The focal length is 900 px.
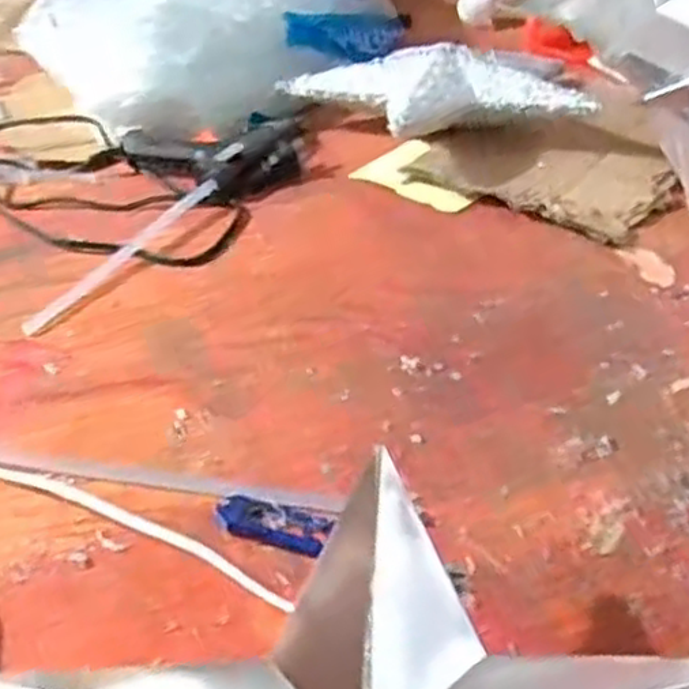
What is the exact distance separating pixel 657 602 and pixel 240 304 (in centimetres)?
29.1

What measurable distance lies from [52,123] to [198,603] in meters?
0.492

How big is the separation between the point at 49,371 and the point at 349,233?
0.703 feet

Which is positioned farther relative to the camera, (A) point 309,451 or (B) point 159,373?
(B) point 159,373

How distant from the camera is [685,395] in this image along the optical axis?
1.564 ft

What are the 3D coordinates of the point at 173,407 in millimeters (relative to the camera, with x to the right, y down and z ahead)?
(-92, 34, 489)

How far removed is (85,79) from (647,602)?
0.596 metres

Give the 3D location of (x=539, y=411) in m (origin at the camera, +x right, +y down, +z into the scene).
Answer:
(0.104, 0.036, 0.479)

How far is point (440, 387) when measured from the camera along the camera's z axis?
0.495 meters

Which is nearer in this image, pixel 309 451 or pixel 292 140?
pixel 309 451

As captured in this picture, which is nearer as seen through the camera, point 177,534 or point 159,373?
point 177,534

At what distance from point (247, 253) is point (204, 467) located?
18.8 cm

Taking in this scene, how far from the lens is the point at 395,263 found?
583mm

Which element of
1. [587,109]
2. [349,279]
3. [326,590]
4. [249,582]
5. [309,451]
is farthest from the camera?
[587,109]

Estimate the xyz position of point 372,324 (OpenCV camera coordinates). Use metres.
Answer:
(0.017, -0.012, 0.538)

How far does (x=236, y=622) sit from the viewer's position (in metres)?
0.388

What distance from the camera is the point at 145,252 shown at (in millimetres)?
603

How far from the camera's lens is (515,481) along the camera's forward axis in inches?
17.35

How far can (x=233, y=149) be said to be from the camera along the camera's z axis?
67.4 centimetres

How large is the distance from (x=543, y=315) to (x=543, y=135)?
0.627 ft

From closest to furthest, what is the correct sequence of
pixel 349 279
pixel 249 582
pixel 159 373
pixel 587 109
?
1. pixel 249 582
2. pixel 159 373
3. pixel 349 279
4. pixel 587 109

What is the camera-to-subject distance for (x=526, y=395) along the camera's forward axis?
0.490 meters

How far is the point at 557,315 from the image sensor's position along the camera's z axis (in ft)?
1.759
